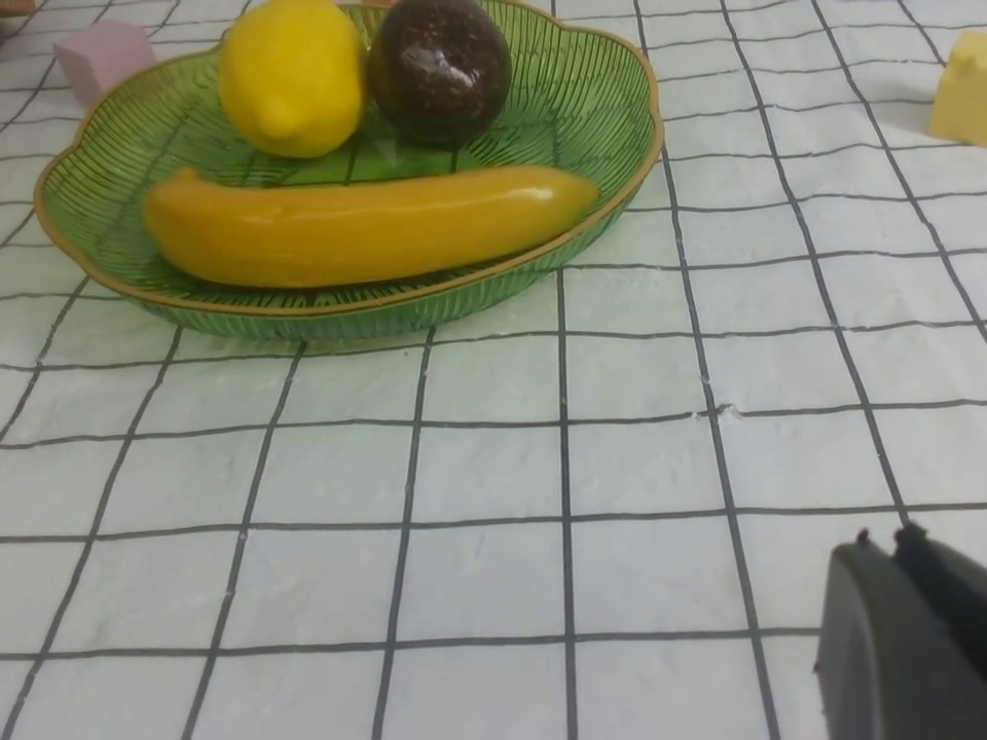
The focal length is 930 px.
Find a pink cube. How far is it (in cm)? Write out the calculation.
Location: (104, 54)
Opposite edges: (67, 78), (147, 38)
Size in pixels = √((147 - 67)² + (78 - 38)²) = 89 px
Actual size ≈ 4.9 cm
Depth = focal length × actual size / size in pixels = 930 × 4.9 / 89 = 51.2 cm
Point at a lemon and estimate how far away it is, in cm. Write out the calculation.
Location: (291, 49)
Opposite edges: (219, 79), (364, 79)
Size in pixels = 364 - 219 = 145 px
Actual size ≈ 6.0 cm
Depth = focal length × actual size / size in pixels = 930 × 6.0 / 145 = 38.5 cm
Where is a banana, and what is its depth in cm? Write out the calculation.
Location: (323, 234)
Opposite edges: (370, 184), (371, 282)
Size in pixels = √((371 - 370)² + (282 - 184)²) = 98 px
Actual size ≈ 3.6 cm
Depth = focal length × actual size / size in pixels = 930 × 3.6 / 98 = 34.2 cm
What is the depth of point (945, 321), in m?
0.326
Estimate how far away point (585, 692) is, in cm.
23.7
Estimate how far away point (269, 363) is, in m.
0.339
